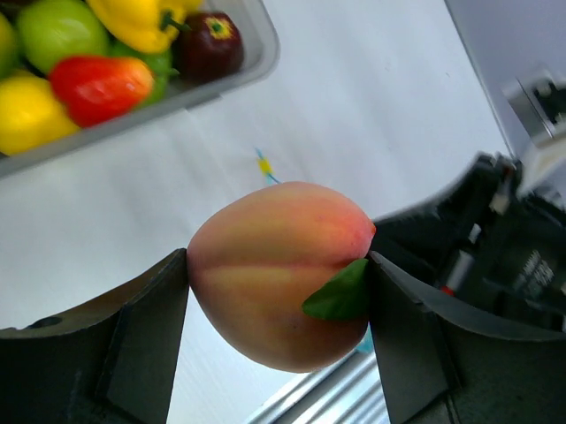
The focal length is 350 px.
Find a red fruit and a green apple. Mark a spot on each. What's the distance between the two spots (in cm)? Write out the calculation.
Red fruit: pixel (99, 88), depth ≈ 28.2 cm
Green apple: pixel (57, 30), depth ≈ 29.1 cm
Difference in the image plane ≈ 6.7 cm
Depth difference = 29.1 - 28.2 = 0.9 cm
Total distance = √(difference in the image plane² + depth difference²) = √(6.7² + 0.9²) = 6.8 cm
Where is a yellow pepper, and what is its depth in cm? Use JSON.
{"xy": [146, 26], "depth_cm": 29.1}
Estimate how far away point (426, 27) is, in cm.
55.2
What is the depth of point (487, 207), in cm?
21.0
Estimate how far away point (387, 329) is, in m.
0.114
